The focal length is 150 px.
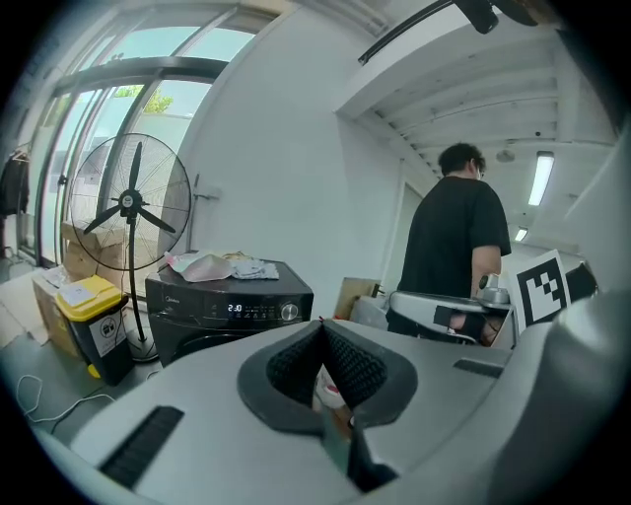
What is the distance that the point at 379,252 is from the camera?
183.8 centimetres

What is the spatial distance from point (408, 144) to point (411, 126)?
33.9cm

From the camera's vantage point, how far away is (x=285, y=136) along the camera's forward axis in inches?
40.80

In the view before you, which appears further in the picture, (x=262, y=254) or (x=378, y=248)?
(x=378, y=248)

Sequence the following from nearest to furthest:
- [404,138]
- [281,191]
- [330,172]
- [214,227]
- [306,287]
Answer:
1. [306,287]
2. [214,227]
3. [281,191]
4. [330,172]
5. [404,138]

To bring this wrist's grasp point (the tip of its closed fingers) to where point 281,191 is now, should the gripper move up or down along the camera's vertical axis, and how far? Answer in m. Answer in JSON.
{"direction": "up", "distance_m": 0.519}

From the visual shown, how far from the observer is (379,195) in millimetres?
1663

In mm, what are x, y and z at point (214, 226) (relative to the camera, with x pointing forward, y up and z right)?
(939, 170, -739)

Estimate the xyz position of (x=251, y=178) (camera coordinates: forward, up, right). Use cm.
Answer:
(99.7, 53.9, -48.9)

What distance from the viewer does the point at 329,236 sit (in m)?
1.420

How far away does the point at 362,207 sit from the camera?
1.560m

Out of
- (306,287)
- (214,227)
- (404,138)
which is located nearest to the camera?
(306,287)

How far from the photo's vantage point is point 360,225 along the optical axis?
159.2cm

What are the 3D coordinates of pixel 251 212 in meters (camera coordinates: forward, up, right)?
(1.051, 0.283, -0.493)

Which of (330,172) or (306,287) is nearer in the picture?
(306,287)

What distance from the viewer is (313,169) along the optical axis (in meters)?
1.210

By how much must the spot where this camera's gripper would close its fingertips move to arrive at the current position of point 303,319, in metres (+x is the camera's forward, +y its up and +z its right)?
(0.432, -0.214, -0.062)

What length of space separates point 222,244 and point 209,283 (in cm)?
69.4

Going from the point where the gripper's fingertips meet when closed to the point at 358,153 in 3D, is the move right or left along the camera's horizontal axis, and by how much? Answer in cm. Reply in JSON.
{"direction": "right", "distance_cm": 43.4}

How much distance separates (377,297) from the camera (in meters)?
1.775

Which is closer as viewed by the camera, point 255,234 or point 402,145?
point 255,234

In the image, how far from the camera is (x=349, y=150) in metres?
1.346

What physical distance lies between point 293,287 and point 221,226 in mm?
784

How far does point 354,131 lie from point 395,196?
1.003 metres

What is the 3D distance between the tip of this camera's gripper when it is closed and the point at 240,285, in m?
0.449

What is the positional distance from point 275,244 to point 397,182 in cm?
181.6

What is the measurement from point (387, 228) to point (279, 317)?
5.905ft
